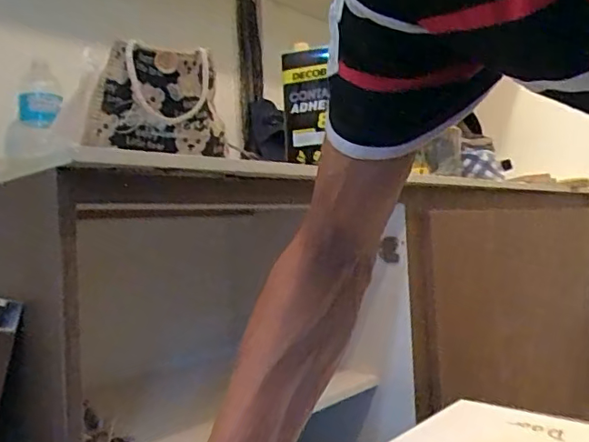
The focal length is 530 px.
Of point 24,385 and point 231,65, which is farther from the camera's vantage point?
point 231,65

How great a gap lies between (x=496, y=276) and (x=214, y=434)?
1.195 meters

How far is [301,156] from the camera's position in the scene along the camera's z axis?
1034 mm

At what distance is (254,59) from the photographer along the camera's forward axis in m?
1.657

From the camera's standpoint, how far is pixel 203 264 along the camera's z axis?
128.5 centimetres

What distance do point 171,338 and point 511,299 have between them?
0.903 m

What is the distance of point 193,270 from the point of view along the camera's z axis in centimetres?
124.7

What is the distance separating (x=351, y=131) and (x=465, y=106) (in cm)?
7.9

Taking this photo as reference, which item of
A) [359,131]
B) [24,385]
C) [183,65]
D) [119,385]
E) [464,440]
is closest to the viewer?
[359,131]

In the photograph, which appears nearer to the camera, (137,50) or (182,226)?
(137,50)

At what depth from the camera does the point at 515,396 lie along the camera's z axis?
4.373 feet

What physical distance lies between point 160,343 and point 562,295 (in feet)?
4.175

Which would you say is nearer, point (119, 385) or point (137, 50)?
point (137, 50)

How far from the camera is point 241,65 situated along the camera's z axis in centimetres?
161.1

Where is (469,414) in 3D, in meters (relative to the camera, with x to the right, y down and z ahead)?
(0.291, 0.322, 0.887)

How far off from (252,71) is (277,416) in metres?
1.405

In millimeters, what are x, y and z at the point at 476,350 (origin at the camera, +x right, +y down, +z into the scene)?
(425, 302, 1242)

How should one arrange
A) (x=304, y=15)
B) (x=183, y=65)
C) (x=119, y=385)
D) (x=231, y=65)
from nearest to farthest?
1. (x=183, y=65)
2. (x=119, y=385)
3. (x=231, y=65)
4. (x=304, y=15)

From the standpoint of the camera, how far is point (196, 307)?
4.101 feet

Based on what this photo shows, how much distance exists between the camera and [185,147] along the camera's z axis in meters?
0.756

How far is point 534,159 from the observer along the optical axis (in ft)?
6.214

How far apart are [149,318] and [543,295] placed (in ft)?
3.788

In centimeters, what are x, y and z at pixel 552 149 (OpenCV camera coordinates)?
(92.8, -25.7, 191.6)
